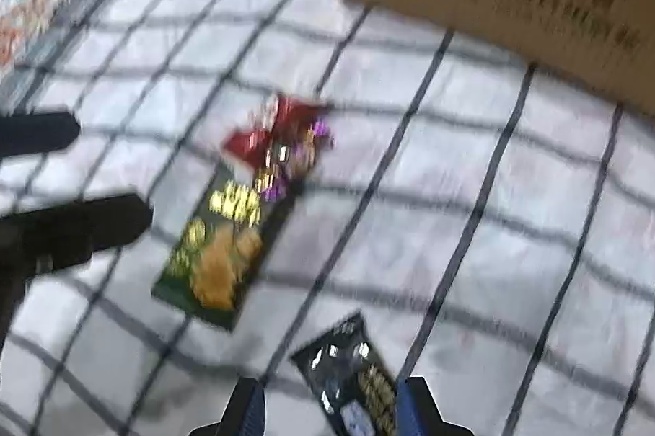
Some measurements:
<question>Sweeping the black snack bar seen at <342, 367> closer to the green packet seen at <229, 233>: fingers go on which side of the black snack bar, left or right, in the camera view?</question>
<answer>right</answer>
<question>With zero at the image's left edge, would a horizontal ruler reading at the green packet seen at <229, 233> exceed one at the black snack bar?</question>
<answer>no</answer>
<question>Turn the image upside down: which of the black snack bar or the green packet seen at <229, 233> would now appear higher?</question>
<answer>the black snack bar</answer>
